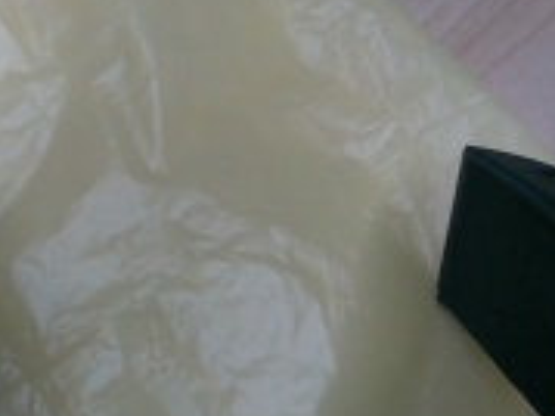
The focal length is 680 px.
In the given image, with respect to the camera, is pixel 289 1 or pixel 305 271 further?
pixel 289 1

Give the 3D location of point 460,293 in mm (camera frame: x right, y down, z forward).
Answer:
(25, 12, 103)

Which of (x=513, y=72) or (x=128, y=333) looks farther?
(x=513, y=72)

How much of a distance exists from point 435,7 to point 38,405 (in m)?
0.102

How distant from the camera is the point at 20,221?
102mm

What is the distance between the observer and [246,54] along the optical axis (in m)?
0.124

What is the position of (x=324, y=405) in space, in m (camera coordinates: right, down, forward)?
(0.006, 0.028, 0.101)

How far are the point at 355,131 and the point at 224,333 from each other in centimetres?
4.3

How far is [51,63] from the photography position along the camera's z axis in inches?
4.52

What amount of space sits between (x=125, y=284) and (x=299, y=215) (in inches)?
1.19

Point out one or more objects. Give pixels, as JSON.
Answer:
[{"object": "creased yellow film", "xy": [159, 274]}]

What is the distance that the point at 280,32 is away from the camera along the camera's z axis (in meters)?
0.127

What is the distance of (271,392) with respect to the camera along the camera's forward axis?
100 millimetres

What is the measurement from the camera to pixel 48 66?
11.4cm

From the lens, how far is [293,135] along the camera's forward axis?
11.9cm

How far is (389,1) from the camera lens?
13.5 centimetres
